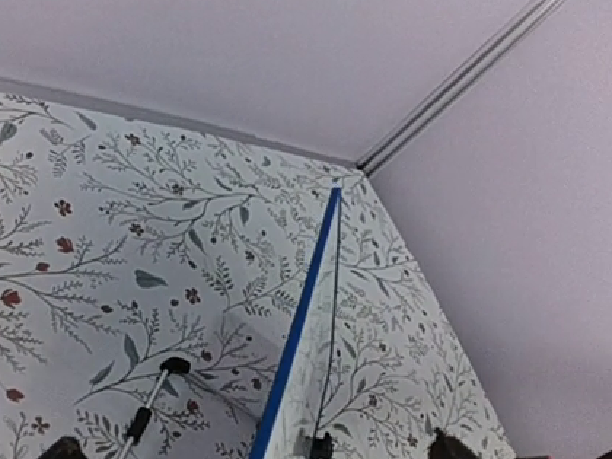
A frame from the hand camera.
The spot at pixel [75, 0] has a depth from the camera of 40.8 centimeters.
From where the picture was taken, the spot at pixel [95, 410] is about 31.4 centimeters away.
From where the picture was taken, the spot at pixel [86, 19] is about 43.3 centimeters away.
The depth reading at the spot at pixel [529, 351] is 75.2 centimeters.
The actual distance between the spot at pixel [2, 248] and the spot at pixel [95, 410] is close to 14.2 centimeters.
